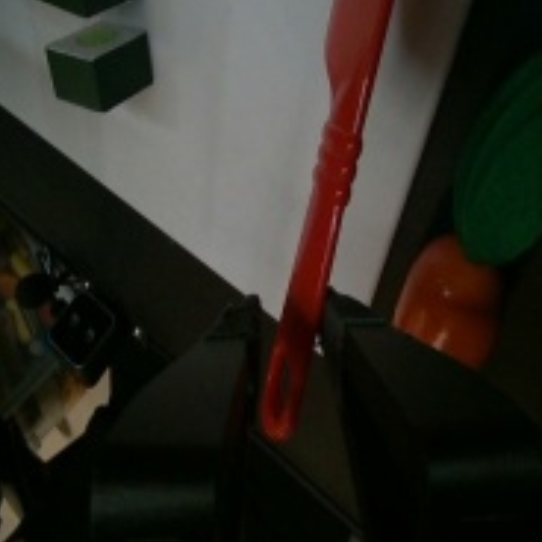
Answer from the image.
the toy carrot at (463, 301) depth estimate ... 17.0 cm
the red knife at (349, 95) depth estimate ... 11.4 cm
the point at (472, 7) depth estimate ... 15.1 cm
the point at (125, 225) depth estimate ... 31.7 cm
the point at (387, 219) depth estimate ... 19.9 cm
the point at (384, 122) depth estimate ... 18.2 cm
